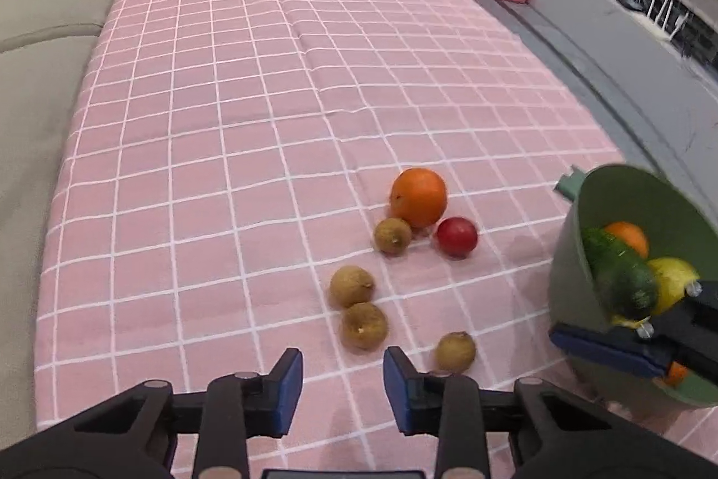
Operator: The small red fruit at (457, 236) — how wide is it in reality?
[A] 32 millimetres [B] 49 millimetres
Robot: [A]
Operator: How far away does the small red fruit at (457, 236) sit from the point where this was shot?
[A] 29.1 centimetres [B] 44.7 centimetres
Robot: [A]
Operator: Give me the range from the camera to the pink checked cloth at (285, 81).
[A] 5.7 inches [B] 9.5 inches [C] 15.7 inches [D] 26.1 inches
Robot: [C]
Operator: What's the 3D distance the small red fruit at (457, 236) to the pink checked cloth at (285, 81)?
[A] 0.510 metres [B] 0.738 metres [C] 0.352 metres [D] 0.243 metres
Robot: [D]
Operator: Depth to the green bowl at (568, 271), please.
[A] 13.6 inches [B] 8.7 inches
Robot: [B]
